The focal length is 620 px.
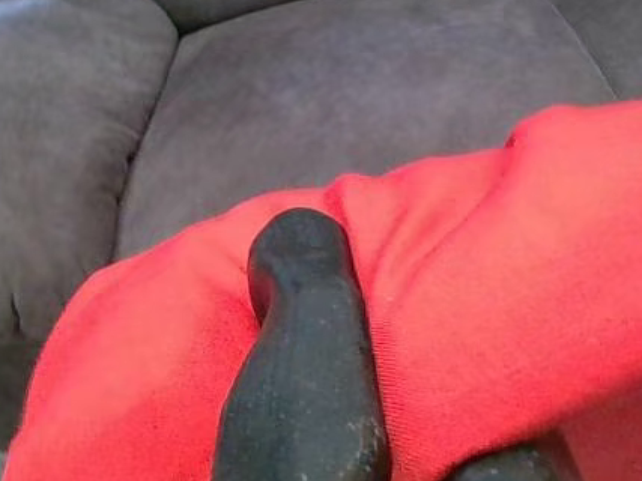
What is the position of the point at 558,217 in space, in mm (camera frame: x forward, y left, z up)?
(73, -28, 3)

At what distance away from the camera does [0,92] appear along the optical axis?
20.91 inches

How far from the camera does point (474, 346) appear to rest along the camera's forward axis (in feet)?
0.20

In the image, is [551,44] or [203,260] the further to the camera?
[551,44]

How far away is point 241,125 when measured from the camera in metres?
0.59

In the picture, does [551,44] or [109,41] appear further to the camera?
[109,41]

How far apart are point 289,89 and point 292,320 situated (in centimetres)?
57.2

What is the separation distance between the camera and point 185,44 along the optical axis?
791mm

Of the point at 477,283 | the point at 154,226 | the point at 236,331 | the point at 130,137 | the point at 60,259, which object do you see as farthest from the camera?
the point at 130,137

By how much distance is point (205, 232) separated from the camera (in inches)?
5.02

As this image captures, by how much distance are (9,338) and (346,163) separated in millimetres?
301

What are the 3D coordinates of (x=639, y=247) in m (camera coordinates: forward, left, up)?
(0.065, -0.034, -0.001)

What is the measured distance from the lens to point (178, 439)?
8.9 cm

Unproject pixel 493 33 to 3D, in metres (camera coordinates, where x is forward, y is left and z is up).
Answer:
(0.619, -0.177, 0.212)

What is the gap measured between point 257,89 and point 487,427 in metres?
0.60

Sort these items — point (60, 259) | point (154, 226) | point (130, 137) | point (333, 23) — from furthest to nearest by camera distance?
point (333, 23), point (130, 137), point (154, 226), point (60, 259)

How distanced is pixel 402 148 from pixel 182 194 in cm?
20.0

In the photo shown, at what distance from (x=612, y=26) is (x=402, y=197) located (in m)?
0.61

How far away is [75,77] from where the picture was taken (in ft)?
1.94

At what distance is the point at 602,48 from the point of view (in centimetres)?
58.6

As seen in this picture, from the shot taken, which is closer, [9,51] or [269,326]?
[269,326]

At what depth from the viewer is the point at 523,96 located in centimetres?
54.2

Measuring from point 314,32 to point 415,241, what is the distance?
66.0cm
